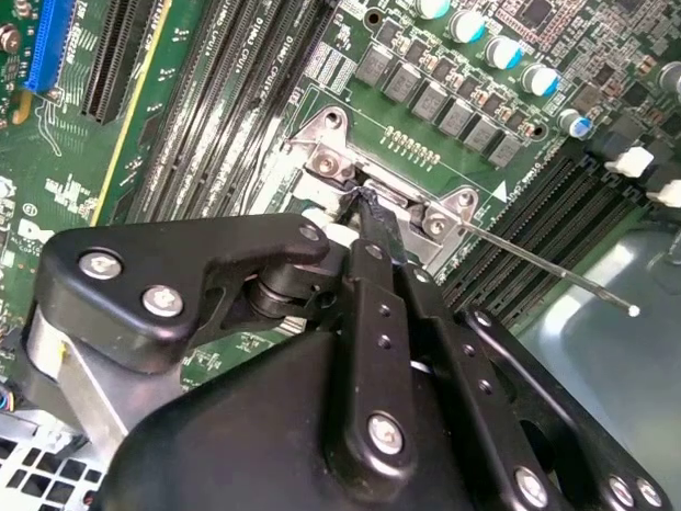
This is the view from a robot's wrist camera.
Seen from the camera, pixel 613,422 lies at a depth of 14 centimetres.
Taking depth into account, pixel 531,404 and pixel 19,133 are 18 centimetres apart.
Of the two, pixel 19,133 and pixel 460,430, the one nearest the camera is pixel 460,430.
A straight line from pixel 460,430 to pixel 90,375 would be 6 centimetres long.
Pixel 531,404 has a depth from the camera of 11 centimetres.
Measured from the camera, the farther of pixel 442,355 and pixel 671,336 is pixel 671,336.
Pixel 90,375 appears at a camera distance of 7 centimetres.
